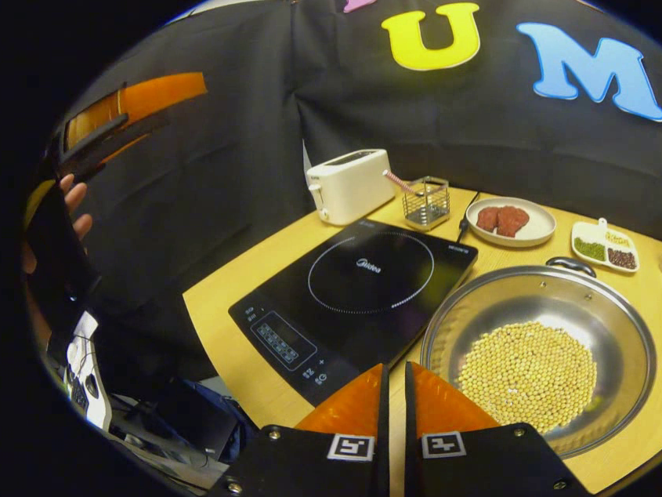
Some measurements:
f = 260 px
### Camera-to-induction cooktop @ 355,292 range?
0.356 metres or so.

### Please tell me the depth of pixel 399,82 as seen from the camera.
I'd estimate 0.605 metres.

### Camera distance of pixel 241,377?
Maybe 0.325 metres.

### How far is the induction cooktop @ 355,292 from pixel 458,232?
0.298 metres or so.

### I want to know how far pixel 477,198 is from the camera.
I'd estimate 0.608 metres.

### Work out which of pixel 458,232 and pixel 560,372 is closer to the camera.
Pixel 560,372, by the look of it.

